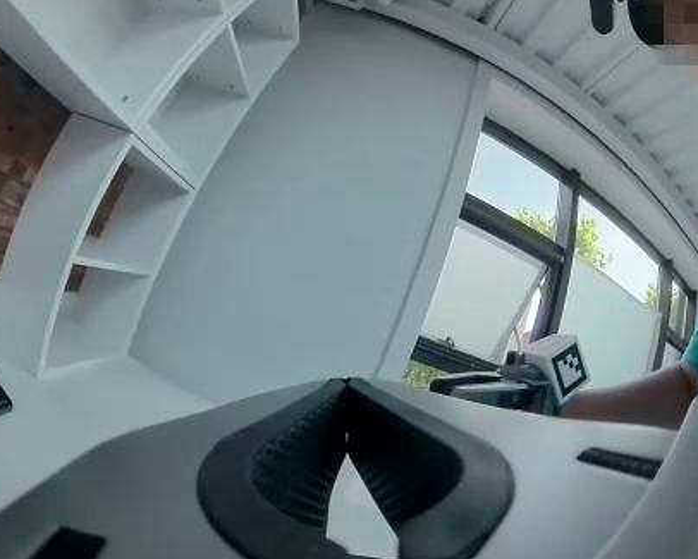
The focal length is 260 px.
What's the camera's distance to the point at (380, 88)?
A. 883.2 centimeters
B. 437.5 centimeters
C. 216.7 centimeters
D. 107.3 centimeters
D
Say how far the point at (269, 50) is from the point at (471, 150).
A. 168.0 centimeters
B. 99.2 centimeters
B
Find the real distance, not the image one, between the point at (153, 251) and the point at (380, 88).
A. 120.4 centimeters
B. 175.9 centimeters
A
